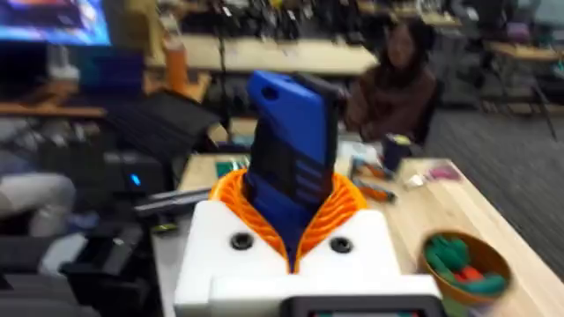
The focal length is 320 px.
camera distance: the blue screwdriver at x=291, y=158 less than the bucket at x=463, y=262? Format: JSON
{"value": true}
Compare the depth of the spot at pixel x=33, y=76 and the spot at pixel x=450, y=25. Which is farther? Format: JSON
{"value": "spot at pixel x=450, y=25"}
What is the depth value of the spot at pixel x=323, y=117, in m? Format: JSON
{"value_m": 0.16}
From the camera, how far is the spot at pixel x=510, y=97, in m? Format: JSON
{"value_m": 3.41}
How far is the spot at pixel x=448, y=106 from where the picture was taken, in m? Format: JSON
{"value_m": 3.39}
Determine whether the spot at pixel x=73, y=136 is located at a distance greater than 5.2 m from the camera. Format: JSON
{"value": false}
